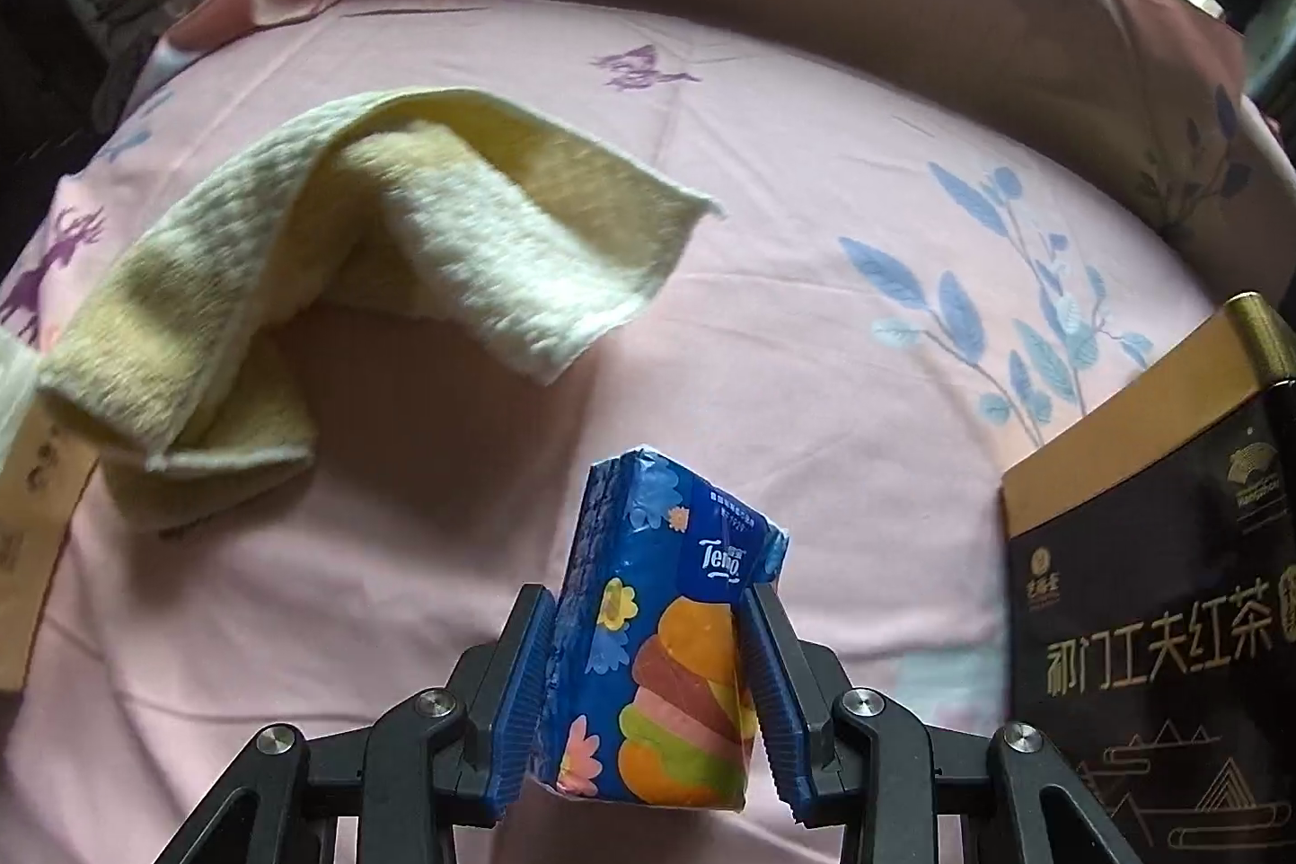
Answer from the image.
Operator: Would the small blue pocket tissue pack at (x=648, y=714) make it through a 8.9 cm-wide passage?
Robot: yep
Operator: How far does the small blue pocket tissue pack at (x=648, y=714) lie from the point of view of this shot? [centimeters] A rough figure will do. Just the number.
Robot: 10
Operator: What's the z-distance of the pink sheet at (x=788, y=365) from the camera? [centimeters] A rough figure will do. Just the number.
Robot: 18
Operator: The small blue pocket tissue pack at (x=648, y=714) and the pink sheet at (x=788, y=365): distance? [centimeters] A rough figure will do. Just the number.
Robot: 12
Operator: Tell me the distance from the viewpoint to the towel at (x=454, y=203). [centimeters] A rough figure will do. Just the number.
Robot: 12
